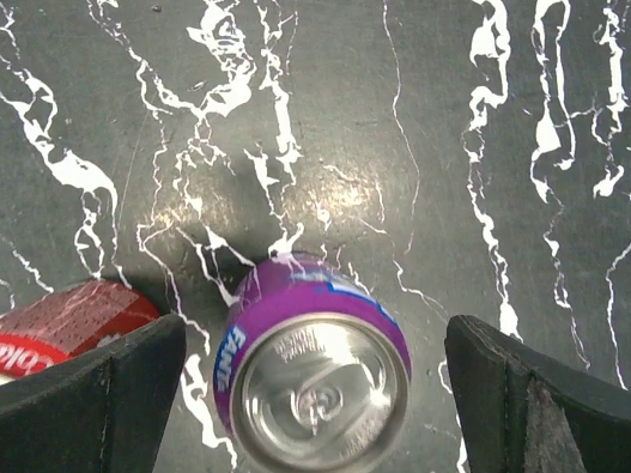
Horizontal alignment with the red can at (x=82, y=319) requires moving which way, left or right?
left

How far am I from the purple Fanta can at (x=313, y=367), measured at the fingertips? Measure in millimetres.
18 mm

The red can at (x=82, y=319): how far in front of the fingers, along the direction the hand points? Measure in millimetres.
14 mm

